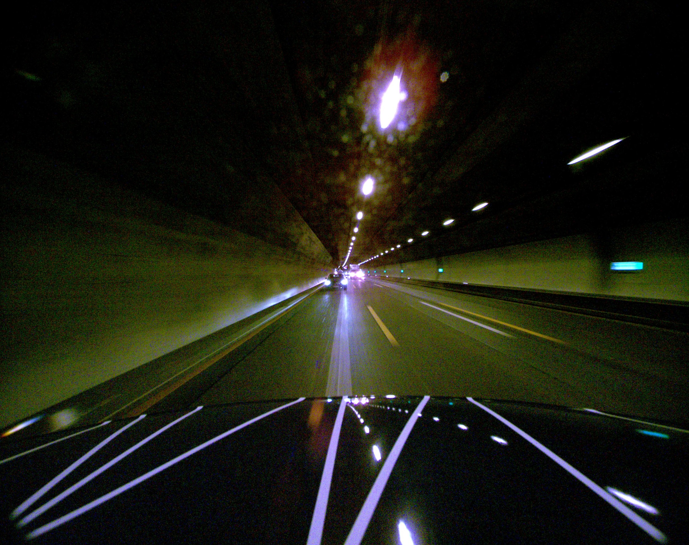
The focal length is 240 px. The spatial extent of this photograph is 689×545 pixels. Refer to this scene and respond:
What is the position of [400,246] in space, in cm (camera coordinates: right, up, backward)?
(803, 413, -3527)

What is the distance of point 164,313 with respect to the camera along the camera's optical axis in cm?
490

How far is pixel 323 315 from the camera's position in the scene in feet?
30.9

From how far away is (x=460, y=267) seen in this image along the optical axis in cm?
2538

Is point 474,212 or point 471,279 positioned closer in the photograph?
point 474,212

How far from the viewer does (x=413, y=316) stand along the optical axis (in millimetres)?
8616

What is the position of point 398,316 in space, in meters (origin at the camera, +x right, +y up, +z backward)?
(1.92, -1.49, -8.77)

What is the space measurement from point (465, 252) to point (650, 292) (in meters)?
14.5

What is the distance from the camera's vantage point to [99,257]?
372 cm

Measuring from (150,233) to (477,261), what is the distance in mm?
23494

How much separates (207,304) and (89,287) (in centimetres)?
292

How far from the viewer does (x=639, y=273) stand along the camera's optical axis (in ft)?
32.4

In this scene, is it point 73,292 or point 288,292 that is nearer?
point 73,292

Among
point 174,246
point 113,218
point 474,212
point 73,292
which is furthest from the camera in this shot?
point 474,212

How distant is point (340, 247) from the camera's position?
3403 cm

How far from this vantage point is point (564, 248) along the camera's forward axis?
13.1 m

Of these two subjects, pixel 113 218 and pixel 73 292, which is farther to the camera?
pixel 113 218

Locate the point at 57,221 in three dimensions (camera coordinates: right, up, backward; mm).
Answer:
(-3766, 702, -3162)

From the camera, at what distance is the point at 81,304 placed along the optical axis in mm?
3435

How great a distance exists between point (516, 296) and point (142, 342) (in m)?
12.3

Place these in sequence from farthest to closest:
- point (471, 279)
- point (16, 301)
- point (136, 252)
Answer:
point (471, 279)
point (136, 252)
point (16, 301)

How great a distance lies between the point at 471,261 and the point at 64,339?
2536cm

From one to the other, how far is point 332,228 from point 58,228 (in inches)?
639
